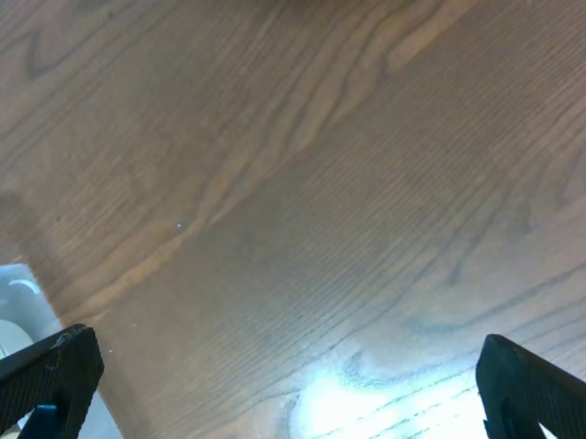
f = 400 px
**Question:** the spot at pixel x=64, y=283 vs the spot at pixel x=557, y=221, which is further away
**Answer:** the spot at pixel x=64, y=283

**Question:** Which is closer to where the photo was taken from, the spot at pixel x=556, y=396 or the spot at pixel x=552, y=165?
**Answer:** the spot at pixel x=556, y=396

**Question:** What distance separates the spot at pixel x=508, y=105 from the camera (cm)?
**Answer:** 33.4 cm

**Question:** What distance separates the spot at pixel x=404, y=314 from the camera (cm)?
**Answer:** 36.0 cm

**Question:** What's the as-the-crow-flies distance from the spot at pixel x=552, y=165 to the spot at pixel x=557, y=221 (cm)?
**Answer:** 4.7 cm

**Question:** In this picture, how far from the camera is the spot at pixel x=408, y=253 (cm)?
**Answer:** 35.6 cm

